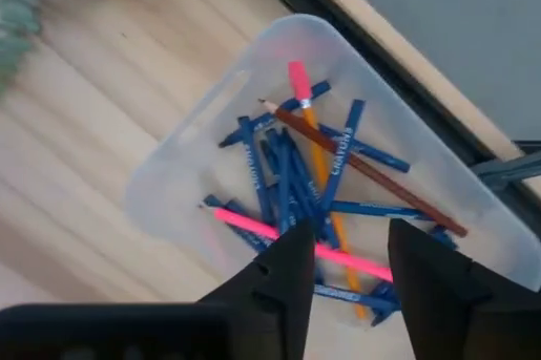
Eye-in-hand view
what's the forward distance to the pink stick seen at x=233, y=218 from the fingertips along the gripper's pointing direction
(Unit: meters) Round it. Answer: about 0.11 meters
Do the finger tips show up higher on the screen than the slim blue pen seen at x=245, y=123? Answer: no
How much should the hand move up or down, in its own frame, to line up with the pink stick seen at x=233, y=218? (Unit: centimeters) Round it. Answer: down: 6 centimeters
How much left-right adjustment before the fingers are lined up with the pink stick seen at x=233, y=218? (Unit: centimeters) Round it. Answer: left: 7 centimeters
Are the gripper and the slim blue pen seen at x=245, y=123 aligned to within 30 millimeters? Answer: no
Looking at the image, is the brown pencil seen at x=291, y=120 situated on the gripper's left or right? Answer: left
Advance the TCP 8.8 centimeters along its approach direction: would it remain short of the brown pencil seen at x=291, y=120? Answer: yes
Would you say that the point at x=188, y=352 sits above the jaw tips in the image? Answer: no
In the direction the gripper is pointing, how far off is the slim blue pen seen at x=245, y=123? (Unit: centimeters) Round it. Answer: about 13 centimeters
